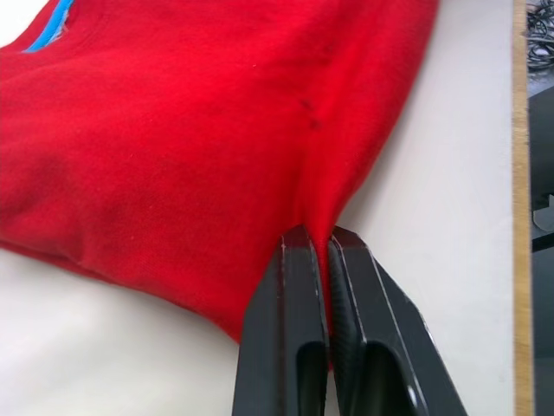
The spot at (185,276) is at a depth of 9.2 centimetres.
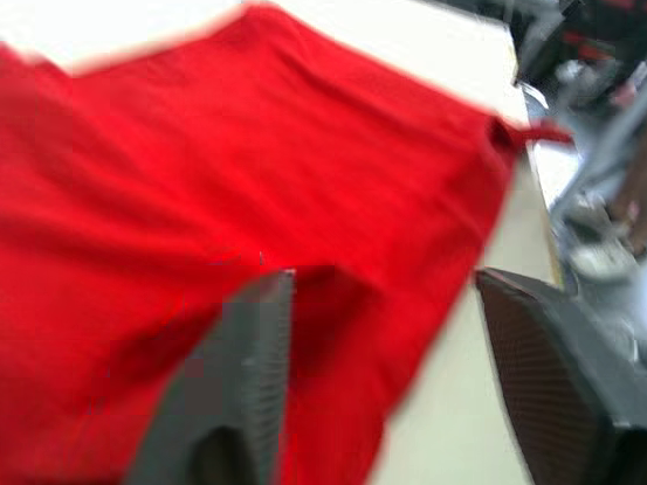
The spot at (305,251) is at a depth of 22.6 centimetres.
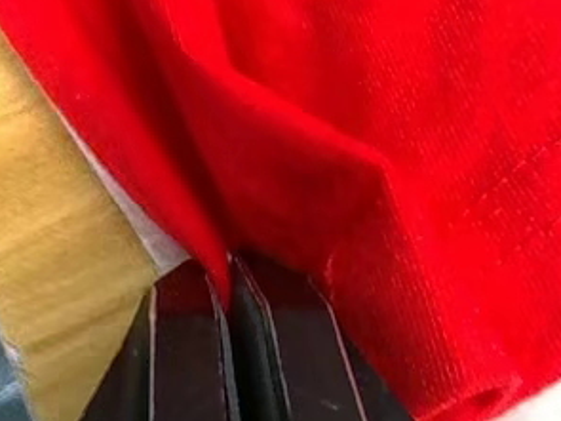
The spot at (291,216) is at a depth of 8.9 centimetres.
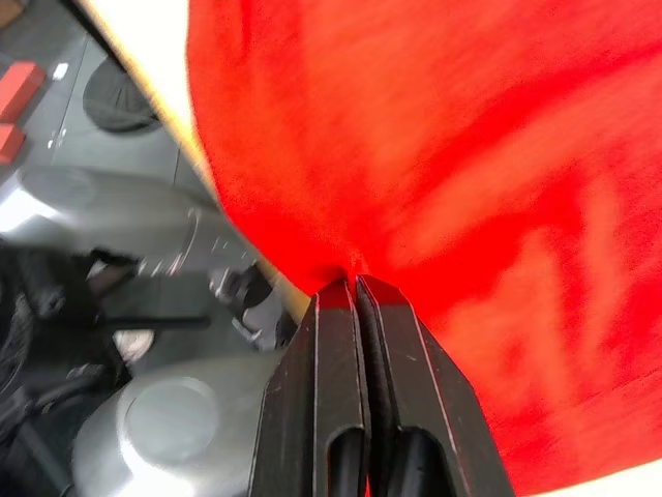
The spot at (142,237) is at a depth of 39.8 centimetres.
